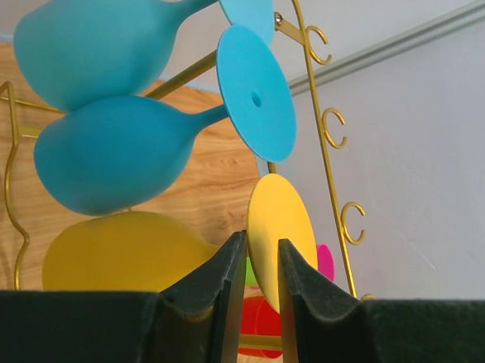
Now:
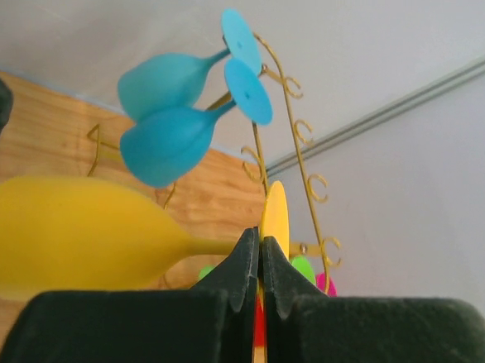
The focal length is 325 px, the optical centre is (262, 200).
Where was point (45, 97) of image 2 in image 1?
out of view
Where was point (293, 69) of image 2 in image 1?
out of view
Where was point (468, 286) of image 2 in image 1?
[472, 256]
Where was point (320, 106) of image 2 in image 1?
[328, 33]
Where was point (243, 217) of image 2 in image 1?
[226, 173]
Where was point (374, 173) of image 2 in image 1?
[383, 119]
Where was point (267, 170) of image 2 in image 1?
hidden
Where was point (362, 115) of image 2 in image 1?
[376, 42]
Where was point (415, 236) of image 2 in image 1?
[421, 198]
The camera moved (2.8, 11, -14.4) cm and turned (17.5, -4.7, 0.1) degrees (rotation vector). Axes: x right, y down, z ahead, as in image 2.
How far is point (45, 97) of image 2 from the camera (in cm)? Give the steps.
Same point in image 1: out of view, so can't triangulate
Depth ≈ 51.0 cm
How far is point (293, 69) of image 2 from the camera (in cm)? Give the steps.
Same point in image 1: out of view, so can't triangulate
Depth ≈ 61.8 cm
